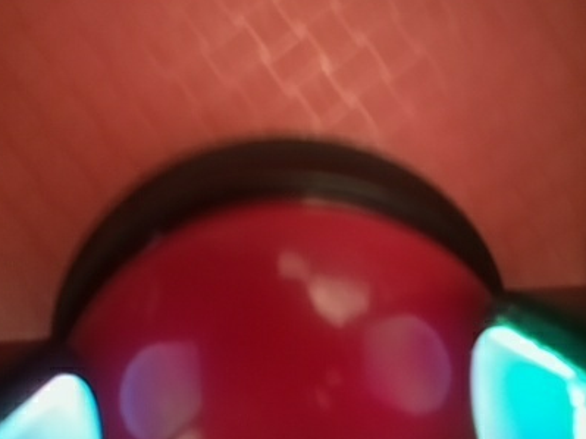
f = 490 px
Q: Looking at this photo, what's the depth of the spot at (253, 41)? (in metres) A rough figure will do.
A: 0.09 m.
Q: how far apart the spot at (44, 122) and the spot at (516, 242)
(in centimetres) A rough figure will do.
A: 10 cm.
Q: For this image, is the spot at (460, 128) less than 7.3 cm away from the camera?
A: Nope.
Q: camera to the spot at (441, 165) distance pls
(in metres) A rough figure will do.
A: 0.10 m.
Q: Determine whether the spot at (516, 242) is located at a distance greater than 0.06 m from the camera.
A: Yep.
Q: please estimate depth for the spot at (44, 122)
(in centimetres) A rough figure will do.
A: 9 cm.
